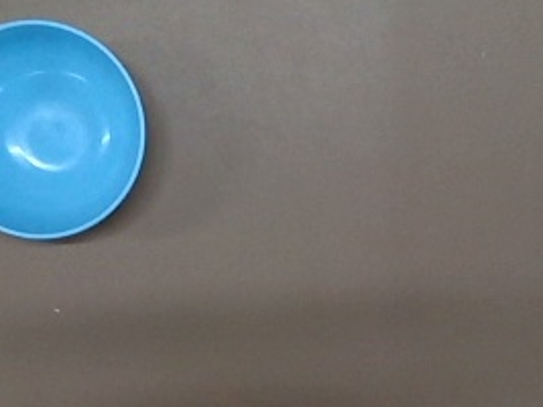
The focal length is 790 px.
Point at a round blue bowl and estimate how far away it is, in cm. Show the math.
Position in the image: (37, 127)
Edges: (38, 21), (38, 241)
Apparent size = 241 − 21 = 220 px
Real size ≈ 14.0 cm
Distance from the camera = focal length × real size / apparent size = 790 × 14.0 / 220 = 50.3 cm
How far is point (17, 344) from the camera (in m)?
0.570
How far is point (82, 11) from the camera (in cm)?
53.1
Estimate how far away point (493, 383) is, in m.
0.578
